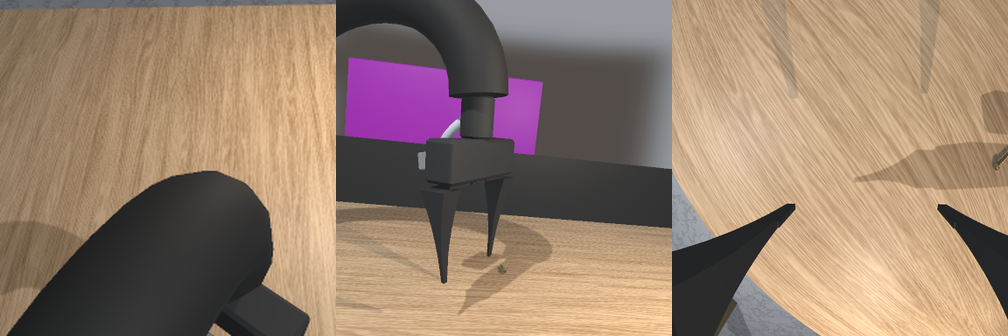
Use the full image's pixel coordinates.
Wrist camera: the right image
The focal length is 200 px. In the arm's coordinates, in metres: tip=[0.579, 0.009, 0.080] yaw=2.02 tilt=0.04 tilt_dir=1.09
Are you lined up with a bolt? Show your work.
Bolt: pixel (1000, 162)
Where the gripper would land: (865, 182)
Error right in the picture: about 0.151 m
Error up in the picture: about 0.023 m
Picture right, in the arm's axes = (cos(yaw), sin(yaw)) = (cos(2.02), sin(2.02)) = (-0.434, 0.901)
Picture up, in the arm's axes = (-sin(yaw), cos(yaw)) = (-0.901, -0.434)
Move = error right * picture right + error up * picture up = 0.151 * (-0.434, 0.901) + 0.023 * (-0.901, -0.434) = (-0.086, 0.126) m
Target = tip + move = (0.579, 0.009) + (-0.086, 0.126) = (0.493, 0.135) m
Length of the move = sqrt((-0.086)^2 + 0.126^2) = 0.153 m
Lined up (within 0.02 m)? 0.153 >= 0.02, so no
